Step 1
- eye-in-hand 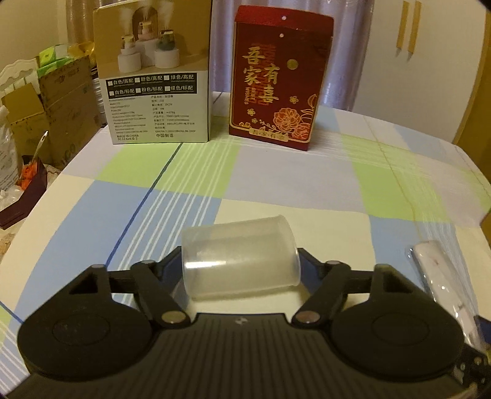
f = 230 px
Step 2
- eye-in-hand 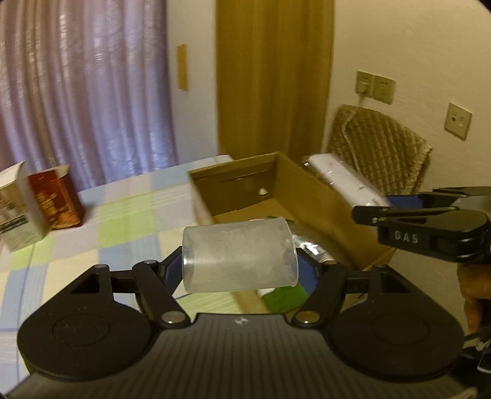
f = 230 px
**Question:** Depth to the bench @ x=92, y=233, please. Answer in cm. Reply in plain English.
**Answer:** Relative to the camera, the bench @ x=92, y=233 sits at a depth of 45.7 cm.

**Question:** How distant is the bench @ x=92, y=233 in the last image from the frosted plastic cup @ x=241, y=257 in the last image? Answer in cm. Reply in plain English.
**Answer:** The Euclidean distance from the frosted plastic cup @ x=241, y=257 in the last image to the bench @ x=92, y=233 in the last image measures 48.7 cm.

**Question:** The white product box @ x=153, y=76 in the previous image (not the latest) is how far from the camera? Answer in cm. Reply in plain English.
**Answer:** The white product box @ x=153, y=76 in the previous image (not the latest) is at a depth of 20.9 cm.

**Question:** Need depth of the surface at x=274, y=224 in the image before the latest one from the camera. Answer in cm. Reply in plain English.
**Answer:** The z-distance from the camera to the surface at x=274, y=224 in the image before the latest one is 14.7 cm.

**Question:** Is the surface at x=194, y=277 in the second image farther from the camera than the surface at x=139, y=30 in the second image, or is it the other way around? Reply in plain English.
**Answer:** Measured from the camera, the farther of the surface at x=194, y=277 in the second image and the surface at x=139, y=30 in the second image is the surface at x=139, y=30 in the second image.

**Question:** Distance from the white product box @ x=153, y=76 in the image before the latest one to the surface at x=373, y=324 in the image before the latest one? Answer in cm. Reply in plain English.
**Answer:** From the surface at x=373, y=324 in the image before the latest one to the white product box @ x=153, y=76 in the image before the latest one it is 26.4 cm.

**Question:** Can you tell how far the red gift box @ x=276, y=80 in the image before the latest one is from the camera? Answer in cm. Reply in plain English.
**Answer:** By my estimate, the red gift box @ x=276, y=80 in the image before the latest one is 22.6 cm from the camera.

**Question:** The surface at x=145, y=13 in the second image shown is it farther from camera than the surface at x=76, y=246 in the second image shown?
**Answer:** Yes

